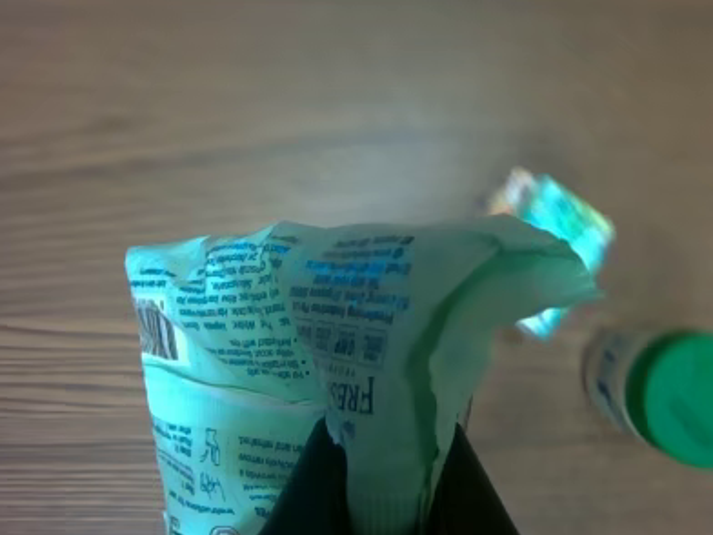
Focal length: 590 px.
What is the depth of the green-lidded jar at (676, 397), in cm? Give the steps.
Real span ≈ 6.2 cm
Opposite edges: (676, 330), (676, 459)
Span in the image = 459 - 330 = 129 px
Depth = focal length · real span / span in the image = 590 · 6.2 / 129 = 28.4 cm
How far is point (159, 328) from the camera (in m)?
0.122
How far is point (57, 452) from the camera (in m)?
0.343
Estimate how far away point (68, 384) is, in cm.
34.5
